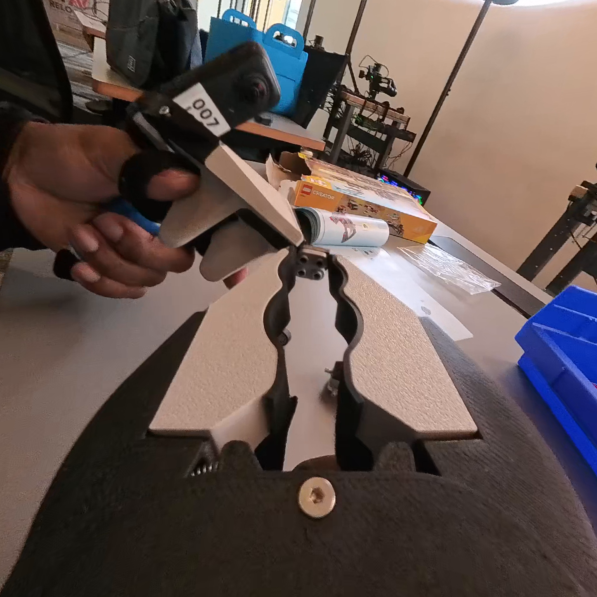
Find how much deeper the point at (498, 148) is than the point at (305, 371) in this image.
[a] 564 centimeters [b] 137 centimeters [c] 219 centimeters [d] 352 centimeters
c
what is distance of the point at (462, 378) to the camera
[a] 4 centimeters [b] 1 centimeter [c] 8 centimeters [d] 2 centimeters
c
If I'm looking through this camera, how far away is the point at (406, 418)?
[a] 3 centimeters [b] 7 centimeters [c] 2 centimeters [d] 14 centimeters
b
